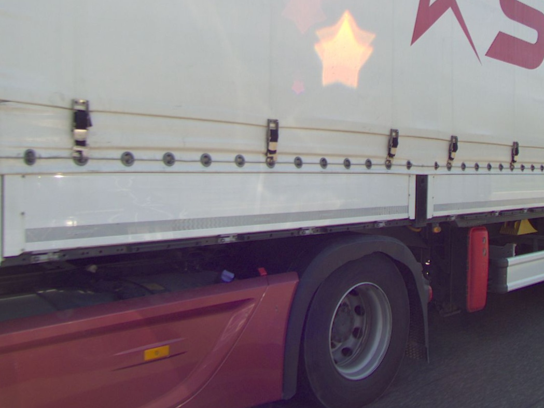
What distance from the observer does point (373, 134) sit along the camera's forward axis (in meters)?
3.22

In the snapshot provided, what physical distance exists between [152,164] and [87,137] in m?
0.31

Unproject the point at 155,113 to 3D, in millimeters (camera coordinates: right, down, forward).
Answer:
(-522, -392, 2301)

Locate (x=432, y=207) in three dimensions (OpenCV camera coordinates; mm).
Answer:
(1103, 16, 3521)

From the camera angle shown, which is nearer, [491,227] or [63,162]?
[63,162]

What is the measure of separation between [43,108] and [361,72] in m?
1.84

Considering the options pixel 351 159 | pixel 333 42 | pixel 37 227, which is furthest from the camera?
pixel 351 159

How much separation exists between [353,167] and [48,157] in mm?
1753

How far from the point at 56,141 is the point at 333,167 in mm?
1562

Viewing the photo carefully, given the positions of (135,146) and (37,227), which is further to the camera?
(135,146)

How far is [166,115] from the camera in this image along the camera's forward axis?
2.30 m

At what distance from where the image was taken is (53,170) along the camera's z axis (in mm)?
2062

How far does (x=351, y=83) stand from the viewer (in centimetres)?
306

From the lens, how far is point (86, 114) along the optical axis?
6.96 ft

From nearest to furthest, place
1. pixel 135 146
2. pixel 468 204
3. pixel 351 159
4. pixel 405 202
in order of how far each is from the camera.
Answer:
pixel 135 146, pixel 351 159, pixel 405 202, pixel 468 204

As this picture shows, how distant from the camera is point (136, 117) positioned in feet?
7.54

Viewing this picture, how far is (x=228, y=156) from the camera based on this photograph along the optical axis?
257cm

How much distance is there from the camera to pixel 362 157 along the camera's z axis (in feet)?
10.5

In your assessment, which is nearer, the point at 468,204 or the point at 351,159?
the point at 351,159

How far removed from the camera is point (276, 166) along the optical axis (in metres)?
2.78

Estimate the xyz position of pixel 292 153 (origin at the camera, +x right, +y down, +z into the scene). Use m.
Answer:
(0.11, -0.27, 2.85)

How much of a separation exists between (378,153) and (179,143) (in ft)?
4.67

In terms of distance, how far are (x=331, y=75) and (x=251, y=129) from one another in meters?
0.65
